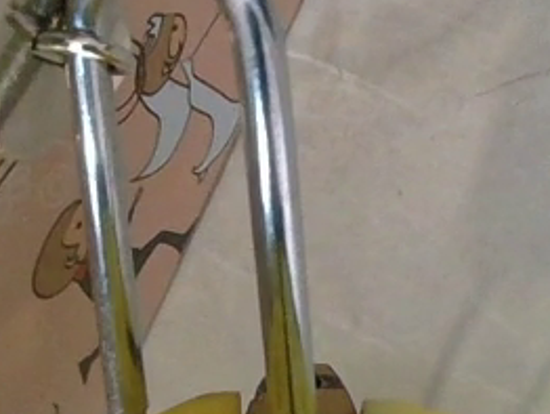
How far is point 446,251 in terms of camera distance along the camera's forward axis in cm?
11.8

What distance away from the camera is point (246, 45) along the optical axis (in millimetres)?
70

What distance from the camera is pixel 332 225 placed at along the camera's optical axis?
4.90 inches

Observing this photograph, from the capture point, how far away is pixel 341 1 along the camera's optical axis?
12.8cm

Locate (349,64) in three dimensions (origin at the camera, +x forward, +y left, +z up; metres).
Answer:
(0.127, -0.012, 0.022)

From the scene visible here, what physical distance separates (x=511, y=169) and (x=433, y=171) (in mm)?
11

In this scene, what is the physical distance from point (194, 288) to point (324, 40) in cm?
4.4

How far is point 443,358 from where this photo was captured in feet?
0.38

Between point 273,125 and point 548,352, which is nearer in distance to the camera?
point 273,125

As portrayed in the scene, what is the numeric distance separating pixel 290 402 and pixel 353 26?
0.07 meters

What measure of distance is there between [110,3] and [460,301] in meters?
0.07

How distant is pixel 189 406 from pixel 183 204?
0.04 meters

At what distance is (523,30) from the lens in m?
0.12

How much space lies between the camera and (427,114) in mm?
122

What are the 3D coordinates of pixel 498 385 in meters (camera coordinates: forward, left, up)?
(0.114, -0.030, -0.024)

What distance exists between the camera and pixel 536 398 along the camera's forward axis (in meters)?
0.11

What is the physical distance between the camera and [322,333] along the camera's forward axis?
0.404 feet

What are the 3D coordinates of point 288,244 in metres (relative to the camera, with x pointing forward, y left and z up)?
(0.074, -0.001, -0.003)

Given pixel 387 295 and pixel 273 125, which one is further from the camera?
pixel 387 295
